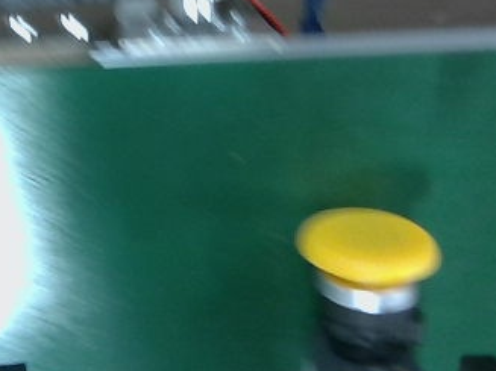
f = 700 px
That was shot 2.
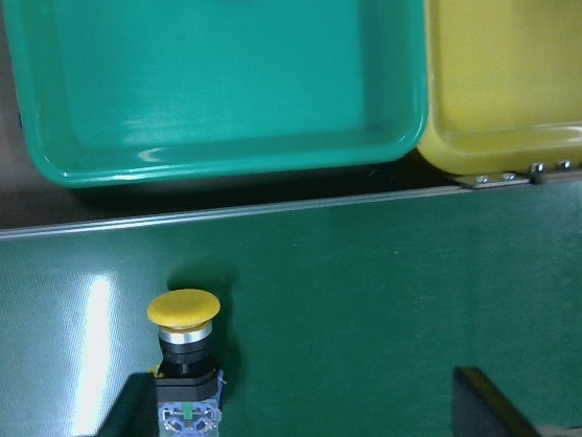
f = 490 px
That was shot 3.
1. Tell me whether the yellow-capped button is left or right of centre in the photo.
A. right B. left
B
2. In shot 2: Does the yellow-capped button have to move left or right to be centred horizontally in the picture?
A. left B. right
A
